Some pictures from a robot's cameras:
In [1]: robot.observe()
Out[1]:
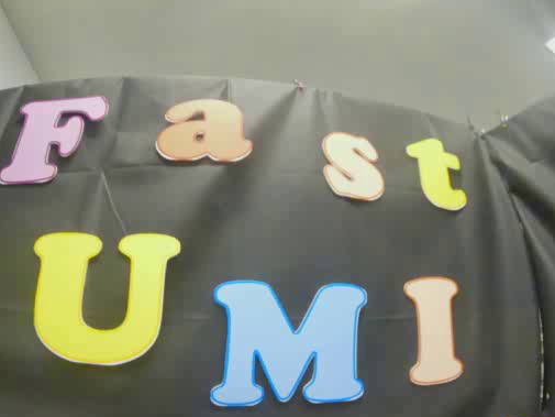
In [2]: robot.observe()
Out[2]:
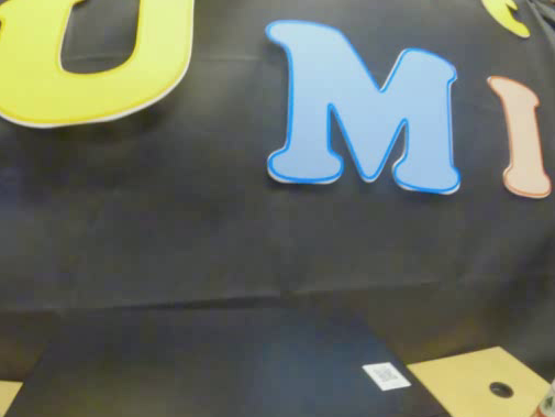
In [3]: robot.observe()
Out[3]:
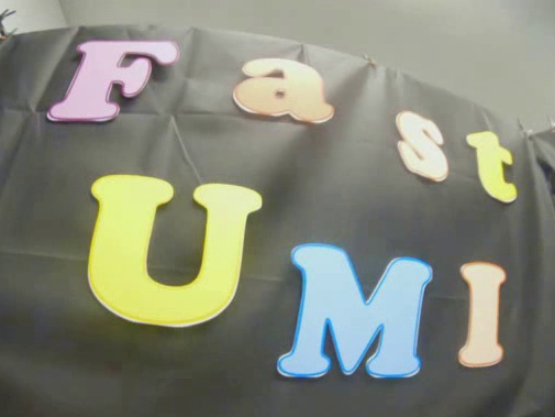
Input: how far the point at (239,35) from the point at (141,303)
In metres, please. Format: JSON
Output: {"estimate_m": 0.879}
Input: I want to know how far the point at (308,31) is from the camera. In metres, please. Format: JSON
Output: {"estimate_m": 1.032}
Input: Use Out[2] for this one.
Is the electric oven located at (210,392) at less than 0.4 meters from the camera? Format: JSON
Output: {"estimate": true}
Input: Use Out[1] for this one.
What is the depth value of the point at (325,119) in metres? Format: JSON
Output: {"estimate_m": 1.024}
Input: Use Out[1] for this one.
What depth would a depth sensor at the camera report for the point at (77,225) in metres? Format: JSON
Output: {"estimate_m": 0.749}
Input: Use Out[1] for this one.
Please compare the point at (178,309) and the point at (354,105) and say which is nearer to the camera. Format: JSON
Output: {"estimate": "point at (178,309)"}
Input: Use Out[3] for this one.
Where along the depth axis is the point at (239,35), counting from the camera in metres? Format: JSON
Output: {"estimate_m": 0.937}
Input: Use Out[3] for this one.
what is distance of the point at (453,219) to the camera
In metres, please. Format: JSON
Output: {"estimate_m": 0.865}
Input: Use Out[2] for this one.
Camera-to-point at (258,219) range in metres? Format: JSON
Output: {"estimate_m": 0.484}
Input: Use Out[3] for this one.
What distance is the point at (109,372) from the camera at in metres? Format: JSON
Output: {"estimate_m": 0.542}
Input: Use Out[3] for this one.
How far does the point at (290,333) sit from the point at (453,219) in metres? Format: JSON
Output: {"estimate_m": 0.556}
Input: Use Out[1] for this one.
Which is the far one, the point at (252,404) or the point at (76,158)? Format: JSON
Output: {"estimate": "point at (76,158)"}
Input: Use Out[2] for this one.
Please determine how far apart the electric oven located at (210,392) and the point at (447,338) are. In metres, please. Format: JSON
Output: {"estimate_m": 0.568}
